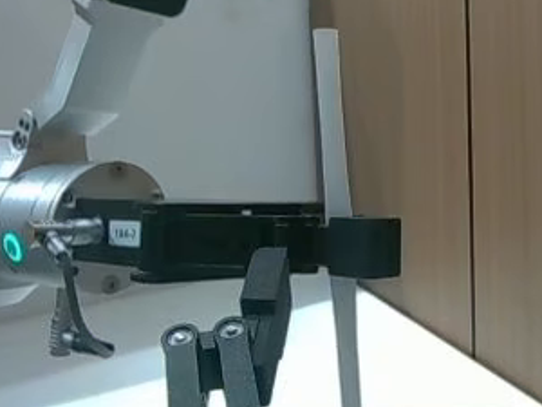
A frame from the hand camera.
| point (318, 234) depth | 0.225 metres |
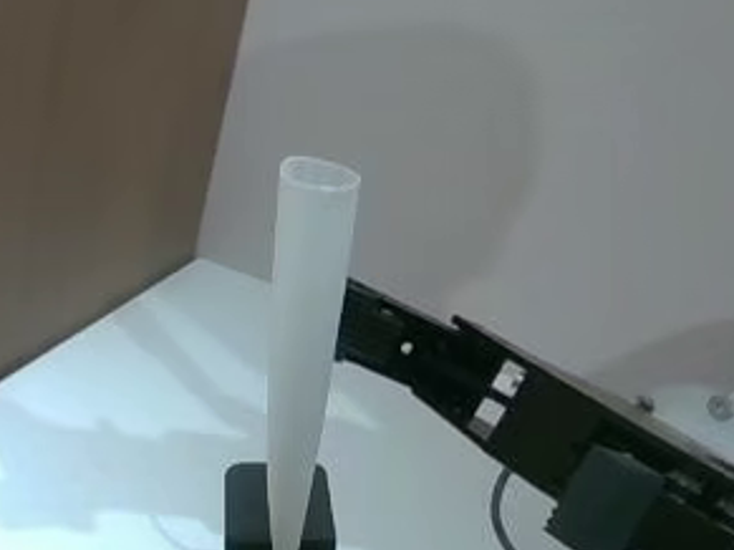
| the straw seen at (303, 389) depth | 0.144 metres |
